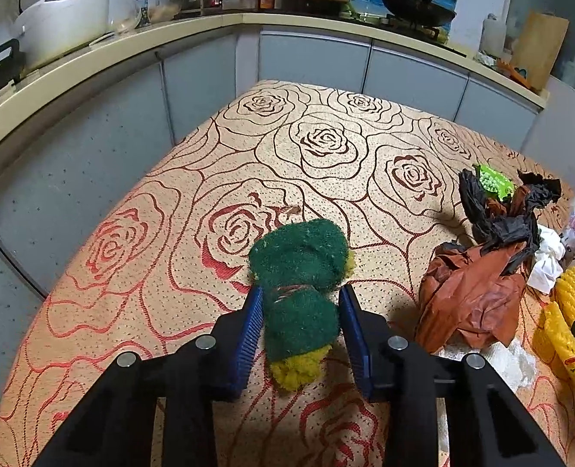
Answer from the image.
**Question:** What's the camera's distance to the rose-patterned tablecloth at (325, 140)? (Unit: centimeters) Number only.
**Answer:** 26.1

**Question:** What's the camera's distance to the spot at (435, 290)? (Unit: centimeters) Number only.
**Answer:** 10.0

**Question:** What's the camera's distance to the spot at (429, 246)? (Unit: centimeters) Number only.
**Answer:** 17.6

**Question:** What's the camera's distance to the spot at (292, 344)? (Unit: centimeters) Number only.
**Answer:** 9.8

**Question:** What's the camera's distance to the spot at (263, 328)? (Unit: centimeters) Number only.
**Answer:** 12.7

